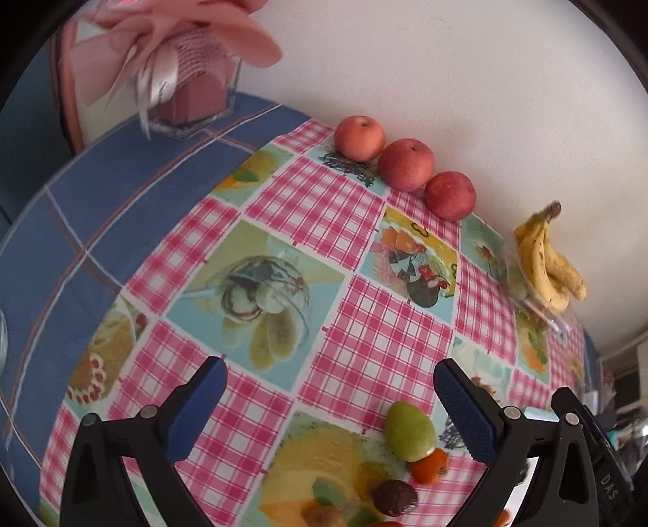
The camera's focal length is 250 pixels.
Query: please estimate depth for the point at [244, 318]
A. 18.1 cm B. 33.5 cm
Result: A
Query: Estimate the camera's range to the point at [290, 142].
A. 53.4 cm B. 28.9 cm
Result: B
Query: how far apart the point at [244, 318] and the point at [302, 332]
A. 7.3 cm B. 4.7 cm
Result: B
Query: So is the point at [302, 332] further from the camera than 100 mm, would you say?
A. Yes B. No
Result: A
